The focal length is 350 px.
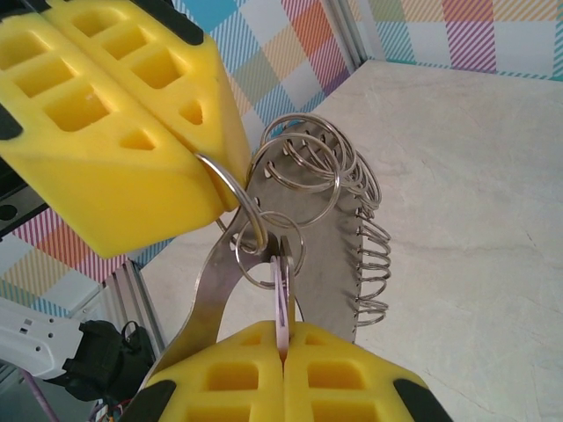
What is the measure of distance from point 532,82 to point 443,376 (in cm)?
46.7

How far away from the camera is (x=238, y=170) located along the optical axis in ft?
0.239

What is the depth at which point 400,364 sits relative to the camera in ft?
1.229

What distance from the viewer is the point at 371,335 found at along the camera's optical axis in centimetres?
40.9

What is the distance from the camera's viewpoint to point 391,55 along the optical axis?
0.765m

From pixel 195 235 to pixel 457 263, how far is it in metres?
0.487

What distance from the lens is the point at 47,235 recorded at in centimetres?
66.5

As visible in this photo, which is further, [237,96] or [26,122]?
[237,96]

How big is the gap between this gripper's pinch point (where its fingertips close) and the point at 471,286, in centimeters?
37.2

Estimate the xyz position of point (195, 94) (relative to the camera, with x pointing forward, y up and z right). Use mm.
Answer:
(72, 25, -17)

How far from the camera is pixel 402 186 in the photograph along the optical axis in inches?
20.68

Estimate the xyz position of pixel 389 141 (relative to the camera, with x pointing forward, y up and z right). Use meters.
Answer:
(0.599, 0.122, 0.194)

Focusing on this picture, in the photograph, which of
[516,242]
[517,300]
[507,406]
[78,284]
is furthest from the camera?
[78,284]

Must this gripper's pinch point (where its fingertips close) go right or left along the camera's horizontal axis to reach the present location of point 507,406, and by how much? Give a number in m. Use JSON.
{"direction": "right", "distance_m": 0.207}

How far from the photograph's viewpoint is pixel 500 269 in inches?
15.16

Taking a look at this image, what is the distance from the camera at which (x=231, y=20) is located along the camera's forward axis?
677 millimetres

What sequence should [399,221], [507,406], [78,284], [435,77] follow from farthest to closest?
[78,284], [435,77], [399,221], [507,406]

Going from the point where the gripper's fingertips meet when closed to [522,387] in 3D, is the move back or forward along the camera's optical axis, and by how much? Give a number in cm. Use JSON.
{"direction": "forward", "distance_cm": 22.1}

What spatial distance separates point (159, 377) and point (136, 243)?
1.09 inches

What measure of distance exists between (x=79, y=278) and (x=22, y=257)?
0.381 feet

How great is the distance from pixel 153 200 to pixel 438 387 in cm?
38.0

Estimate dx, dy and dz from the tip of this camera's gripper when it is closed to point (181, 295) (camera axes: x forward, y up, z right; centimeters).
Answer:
(52.6, -11.5, -17.3)

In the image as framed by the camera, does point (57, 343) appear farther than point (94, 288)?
No

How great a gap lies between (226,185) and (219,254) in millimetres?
26

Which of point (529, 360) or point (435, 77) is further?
point (435, 77)

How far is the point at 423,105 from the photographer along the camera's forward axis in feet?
2.020

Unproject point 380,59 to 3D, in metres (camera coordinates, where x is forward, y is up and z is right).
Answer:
(0.804, 0.358, 0.241)
